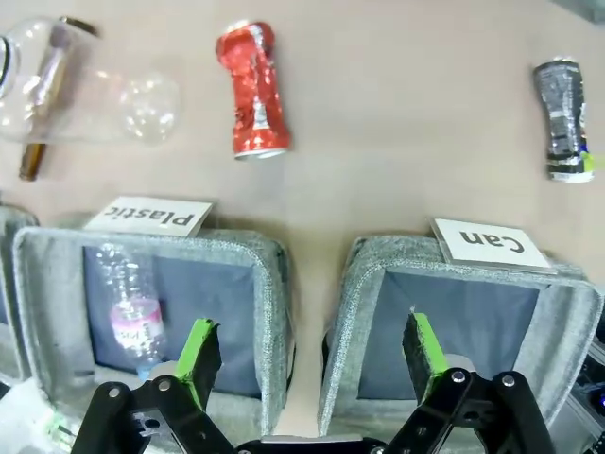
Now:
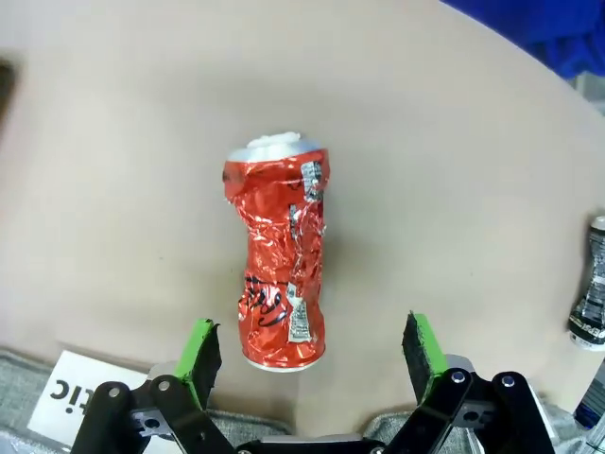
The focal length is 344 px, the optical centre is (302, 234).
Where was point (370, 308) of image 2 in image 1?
[331, 136]
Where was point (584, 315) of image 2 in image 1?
[556, 153]
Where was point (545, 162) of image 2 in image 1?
[463, 23]
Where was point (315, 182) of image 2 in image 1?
[261, 39]
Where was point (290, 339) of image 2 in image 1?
[255, 128]
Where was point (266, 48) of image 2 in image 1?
out of view
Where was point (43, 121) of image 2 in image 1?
[116, 54]
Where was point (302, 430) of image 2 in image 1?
[296, 256]
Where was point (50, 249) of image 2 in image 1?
[118, 127]
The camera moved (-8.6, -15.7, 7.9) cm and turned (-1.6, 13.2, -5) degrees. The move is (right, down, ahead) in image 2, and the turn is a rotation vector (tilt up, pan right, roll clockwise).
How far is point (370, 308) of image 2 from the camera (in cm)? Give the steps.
In image 1: (331, 136)
Lens distortion: small
Without the rotation = (331, 136) rotated by (1.6, -13.2, 5) degrees = (260, 125)
Shift in y = 125 - 308 = -183 px
Pixels from centre = 125 - 234 = -109 px
Depth = (focal length * move down - pixels from centre * move ahead) / shift = (344 * (-15.7) - (-109) * 7.9) / (-183) = (-5400.8 - (-861.1)) / (-183) = -4539.7 / (-183) = 24.8 cm
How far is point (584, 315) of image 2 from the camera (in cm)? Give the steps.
In image 1: (556, 153)
Lens distortion: too large to triangulate
Estimated depth ≈ 26.0 cm
